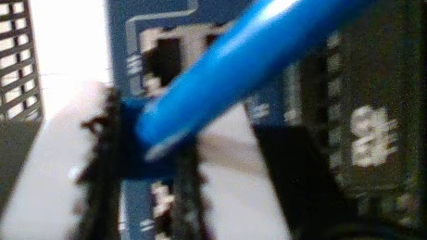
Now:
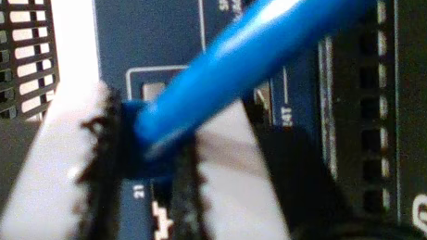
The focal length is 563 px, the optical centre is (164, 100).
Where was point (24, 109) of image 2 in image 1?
[5, 83]
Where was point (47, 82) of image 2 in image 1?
[25, 57]
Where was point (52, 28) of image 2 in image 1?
[26, 3]
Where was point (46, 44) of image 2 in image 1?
[22, 20]
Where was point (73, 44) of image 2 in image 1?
[48, 20]
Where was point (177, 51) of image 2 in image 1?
[171, 1]
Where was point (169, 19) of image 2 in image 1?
out of view
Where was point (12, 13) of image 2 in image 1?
out of view
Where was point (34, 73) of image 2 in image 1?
[13, 48]
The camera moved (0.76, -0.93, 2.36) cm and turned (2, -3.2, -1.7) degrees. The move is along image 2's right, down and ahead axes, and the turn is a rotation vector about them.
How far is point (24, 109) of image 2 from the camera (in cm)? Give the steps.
Same point in image 1: (5, 83)
Lens distortion: small
Without the rotation = (5, 83) rotated by (-2, 3.2, 1.7) degrees = (39, 99)
Shift in x = 39 - 24 = 15 px
Pixels from centre = 39 - 164 = -125 px
Depth = (focal length * move right - pixels from centre * move ahead) / shift = (563 * 0.76 - (-125) * 2.36) / 15 = (427.88 - (-295)) / 15 = 722.88 / 15 = 48.2 cm
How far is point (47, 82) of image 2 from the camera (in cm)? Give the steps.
Same point in image 1: (25, 57)
Lens distortion: small
Without the rotation = (25, 57) rotated by (-2, 3.2, 1.7) degrees = (59, 74)
Shift in x = 59 - 47 = 12 px
Pixels from centre = 59 - 164 = -105 px
Depth = (focal length * move right - pixels from centre * move ahead) / shift = (563 * 0.76 - (-105) * 2.36) / 12 = (427.88 - (-247.8)) / 12 = 675.68 / 12 = 56.3 cm
